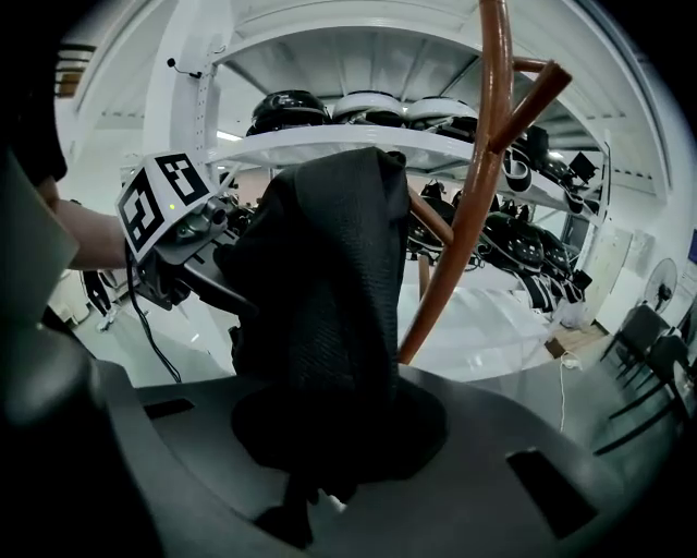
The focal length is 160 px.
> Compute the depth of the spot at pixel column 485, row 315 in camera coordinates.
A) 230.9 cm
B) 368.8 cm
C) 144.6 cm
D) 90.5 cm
D)
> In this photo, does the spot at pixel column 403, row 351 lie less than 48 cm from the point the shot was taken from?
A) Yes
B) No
A)
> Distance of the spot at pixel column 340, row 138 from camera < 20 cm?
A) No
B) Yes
A)
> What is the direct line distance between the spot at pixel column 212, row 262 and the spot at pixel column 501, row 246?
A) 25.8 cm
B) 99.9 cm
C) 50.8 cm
B)
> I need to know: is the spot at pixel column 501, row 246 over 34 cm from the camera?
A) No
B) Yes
B)
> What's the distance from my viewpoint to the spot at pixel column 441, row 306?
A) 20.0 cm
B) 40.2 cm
A)
